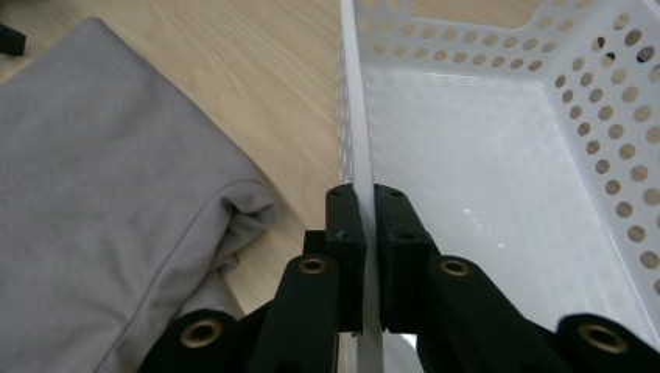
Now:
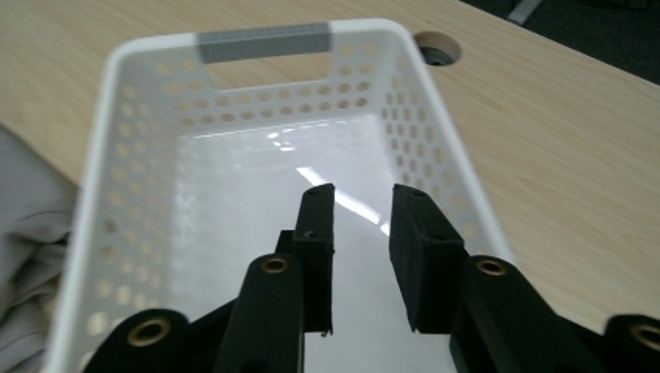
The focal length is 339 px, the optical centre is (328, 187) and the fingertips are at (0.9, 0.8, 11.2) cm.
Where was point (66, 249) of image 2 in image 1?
[258, 223]
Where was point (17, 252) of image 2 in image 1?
[224, 219]
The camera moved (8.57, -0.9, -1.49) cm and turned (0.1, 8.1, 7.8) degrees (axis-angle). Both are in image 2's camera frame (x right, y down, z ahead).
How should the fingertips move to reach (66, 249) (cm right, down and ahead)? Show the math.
Same point in image 1: (258, 223)
Lens distortion: small
Corrected for the turn = (258, 223) rotated by (-0.1, -8.1, -7.8) degrees = (212, 238)
Shift in x = 212 - 66 = 146 px
Pixels from centre = 212 - 328 = -116 px
Depth = (focal length * move right - pixels from centre * move ahead) / shift = (339 * 8.57 - (-116) * (-1.49)) / 146 = (2905.23 - 172.84) / 146 = 2732.39 / 146 = 18.7 cm
Right of the camera: about -14.6 cm
Down from the camera: about 3.5 cm
Offset = (right, down, depth) - fingertips = (-14.6, 3.5, 18.7) - (0.9, 0.8, 11.2) = (-15.5, 2.7, 7.5) cm
Between the fingers? no
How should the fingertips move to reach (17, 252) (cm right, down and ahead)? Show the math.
Same point in image 1: (224, 219)
Lens distortion: small
Corrected for the turn = (224, 219) rotated by (-0.1, -8.1, -7.8) degrees = (175, 239)
Shift in x = 175 - 17 = 158 px
Pixels from centre = 175 - 328 = -153 px
Depth = (focal length * move right - pixels from centre * move ahead) / shift = (339 * 8.57 - (-153) * (-1.49)) / 158 = (2905.23 - 227.97) / 158 = 2677.26 / 158 = 16.9 cm
Right of the camera = (x - centre x) * depth / focal length = (17 - 328) * 16.9 / 339 = -15.5 cm
Down from the camera = (y - centre y) * depth / focal length = (252 - 187) * 16.9 / 339 = 3.2 cm
Offset = (right, down, depth) - fingertips = (-15.5, 3.2, 16.9) - (0.9, 0.8, 11.2) = (-16.4, 2.4, 5.7) cm
Between the fingers? no
